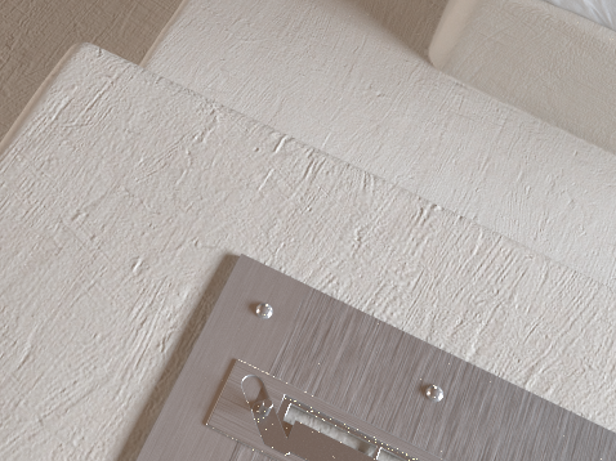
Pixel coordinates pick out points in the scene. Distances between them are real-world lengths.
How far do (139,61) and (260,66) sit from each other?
31 cm

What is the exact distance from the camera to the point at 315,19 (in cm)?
187

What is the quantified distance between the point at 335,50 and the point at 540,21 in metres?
0.33

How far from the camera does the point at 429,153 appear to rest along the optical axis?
179 centimetres

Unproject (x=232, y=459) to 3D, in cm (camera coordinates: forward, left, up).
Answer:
(108, 7, -21)

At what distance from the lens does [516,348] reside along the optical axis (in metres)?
1.22

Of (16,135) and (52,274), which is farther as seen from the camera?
(16,135)

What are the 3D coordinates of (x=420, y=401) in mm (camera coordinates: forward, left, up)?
(1155, -111, -168)

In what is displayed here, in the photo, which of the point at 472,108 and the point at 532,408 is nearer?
the point at 532,408

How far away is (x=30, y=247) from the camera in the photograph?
1.14m

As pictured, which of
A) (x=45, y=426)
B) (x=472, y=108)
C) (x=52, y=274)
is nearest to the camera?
(x=45, y=426)

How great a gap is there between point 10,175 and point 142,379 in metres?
0.26

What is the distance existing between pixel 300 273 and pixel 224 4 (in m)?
0.77

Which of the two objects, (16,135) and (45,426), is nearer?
(45,426)

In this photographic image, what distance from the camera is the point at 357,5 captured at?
6.24 feet

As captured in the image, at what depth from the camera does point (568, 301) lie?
1.26 meters

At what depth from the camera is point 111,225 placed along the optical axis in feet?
3.86

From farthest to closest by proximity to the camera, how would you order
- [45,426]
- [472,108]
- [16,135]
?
[472,108]
[16,135]
[45,426]

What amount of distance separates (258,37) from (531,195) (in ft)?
1.63

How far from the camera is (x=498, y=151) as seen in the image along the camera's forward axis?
182 centimetres

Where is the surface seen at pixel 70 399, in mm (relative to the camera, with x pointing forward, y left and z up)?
(1076, 223, -158)

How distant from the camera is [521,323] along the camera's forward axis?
48.5 inches

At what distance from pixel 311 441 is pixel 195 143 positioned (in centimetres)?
35
